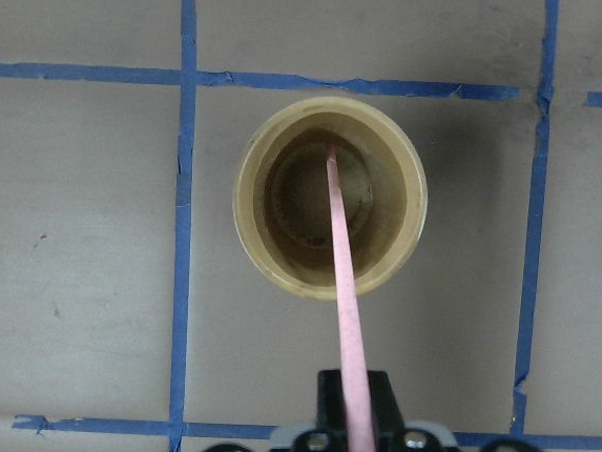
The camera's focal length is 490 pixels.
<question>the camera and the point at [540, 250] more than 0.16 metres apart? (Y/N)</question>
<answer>Y</answer>
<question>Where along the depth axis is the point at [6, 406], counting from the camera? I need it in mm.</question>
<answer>344 millimetres</answer>
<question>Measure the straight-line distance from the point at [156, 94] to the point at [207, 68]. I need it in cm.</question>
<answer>3.8 centimetres</answer>
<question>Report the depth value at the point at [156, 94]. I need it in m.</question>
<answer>0.325 metres</answer>
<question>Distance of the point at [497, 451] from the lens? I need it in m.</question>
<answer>0.105 metres</answer>
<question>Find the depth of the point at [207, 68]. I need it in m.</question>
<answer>0.323 metres</answer>
